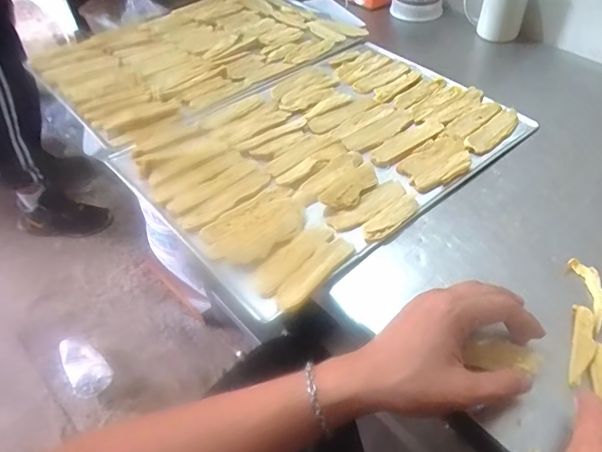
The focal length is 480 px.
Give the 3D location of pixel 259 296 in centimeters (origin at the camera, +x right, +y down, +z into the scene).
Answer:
(-3.8, 6.5, 45.0)

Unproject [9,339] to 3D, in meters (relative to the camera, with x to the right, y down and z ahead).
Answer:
(-0.776, 0.302, 1.360)

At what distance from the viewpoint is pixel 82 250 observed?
1.54m

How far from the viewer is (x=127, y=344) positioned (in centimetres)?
136.1

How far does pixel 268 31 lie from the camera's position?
791 millimetres

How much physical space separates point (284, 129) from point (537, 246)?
0.33 metres

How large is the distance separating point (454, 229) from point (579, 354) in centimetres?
16.5

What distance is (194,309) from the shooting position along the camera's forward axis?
131.7cm

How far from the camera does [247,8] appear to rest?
2.726 ft

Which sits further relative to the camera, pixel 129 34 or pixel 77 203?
pixel 77 203

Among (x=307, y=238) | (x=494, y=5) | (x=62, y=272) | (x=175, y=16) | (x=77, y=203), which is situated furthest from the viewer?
(x=77, y=203)

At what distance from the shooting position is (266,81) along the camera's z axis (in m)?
0.71

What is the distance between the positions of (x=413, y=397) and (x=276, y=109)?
426mm

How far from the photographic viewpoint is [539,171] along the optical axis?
0.55 meters

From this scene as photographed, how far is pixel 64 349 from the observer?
4.011 ft

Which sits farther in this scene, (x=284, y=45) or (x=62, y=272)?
(x=62, y=272)

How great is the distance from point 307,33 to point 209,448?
64.5cm

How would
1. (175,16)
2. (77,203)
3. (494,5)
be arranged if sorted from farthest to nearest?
(77,203) → (175,16) → (494,5)

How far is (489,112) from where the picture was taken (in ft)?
2.10

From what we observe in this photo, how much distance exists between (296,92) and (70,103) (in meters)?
0.31

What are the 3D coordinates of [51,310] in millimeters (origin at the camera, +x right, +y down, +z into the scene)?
(-684, 232, 1393)

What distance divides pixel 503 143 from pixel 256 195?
1.043 ft
